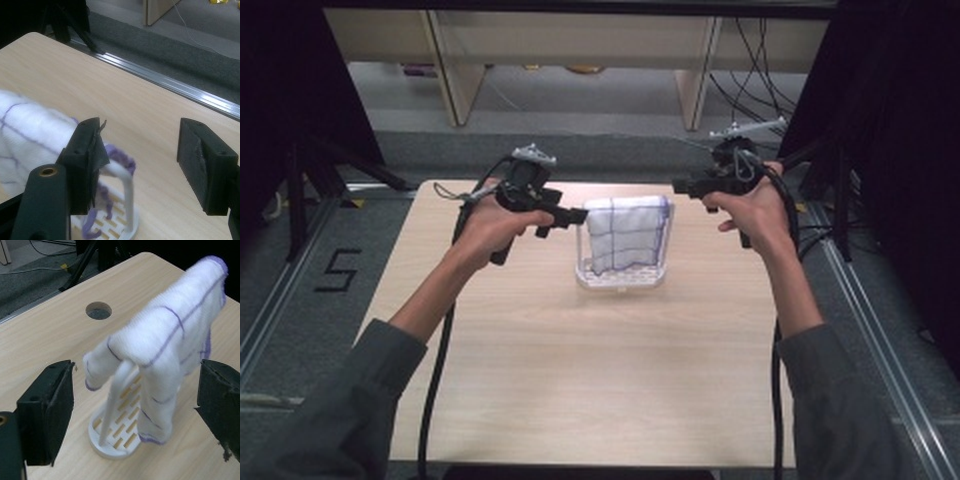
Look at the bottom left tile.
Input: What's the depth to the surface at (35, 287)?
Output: The distance between the lens and the surface at (35, 287) is 1.347 metres.
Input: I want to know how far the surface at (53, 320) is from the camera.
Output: From the lens, the surface at (53, 320) is about 0.394 metres away.
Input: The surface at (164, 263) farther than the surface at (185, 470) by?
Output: How much farther the surface at (164, 263) is than the surface at (185, 470) from the camera: 0.263 metres.
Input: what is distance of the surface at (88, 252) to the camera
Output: The surface at (88, 252) appears at a camera distance of 1.304 metres.
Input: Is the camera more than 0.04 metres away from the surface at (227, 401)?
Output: Yep.
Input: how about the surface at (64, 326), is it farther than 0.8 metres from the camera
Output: Nope.
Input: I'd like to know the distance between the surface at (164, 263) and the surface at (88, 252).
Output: The Euclidean distance from the surface at (164, 263) to the surface at (88, 252) measures 0.909 metres.
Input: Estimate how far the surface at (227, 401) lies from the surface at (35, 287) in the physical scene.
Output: The real-world distance between the surface at (35, 287) and the surface at (227, 401) is approximately 1.456 metres.
